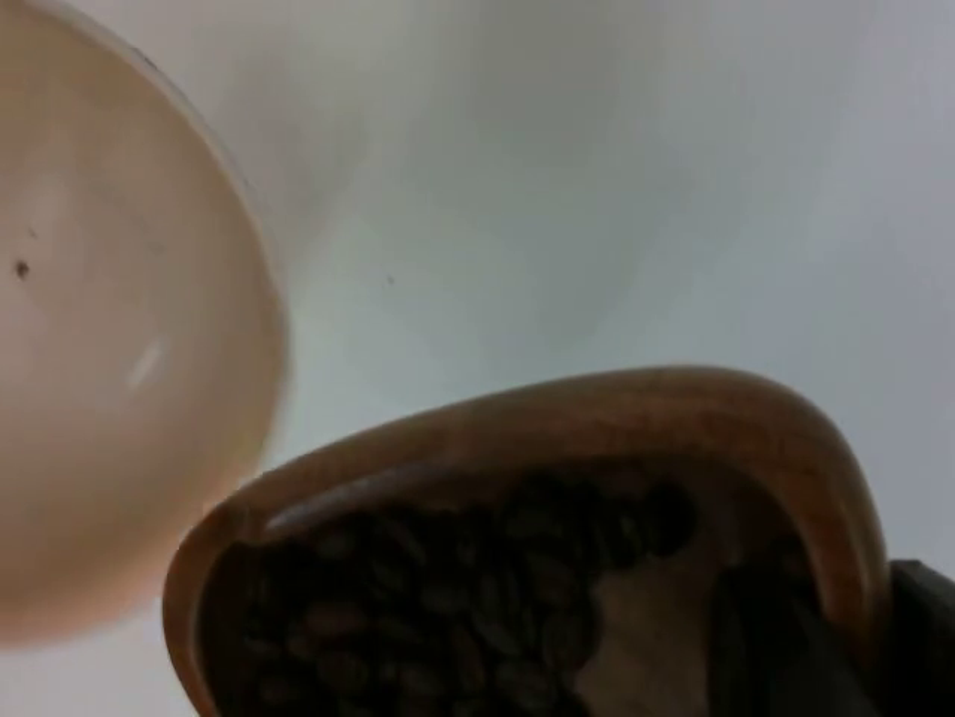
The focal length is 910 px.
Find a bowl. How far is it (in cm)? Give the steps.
Pixel: (120, 344)
Edges: (144, 61), (144, 599)
Size in the image = 599 - 61 = 538 px
Real size ~ 19.7 cm
Depth = focal length * real size / size in the image = 910 * 19.7 / 538 = 33.3 cm
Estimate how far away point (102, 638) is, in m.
0.346
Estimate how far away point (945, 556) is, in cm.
36.0
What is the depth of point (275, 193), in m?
0.333
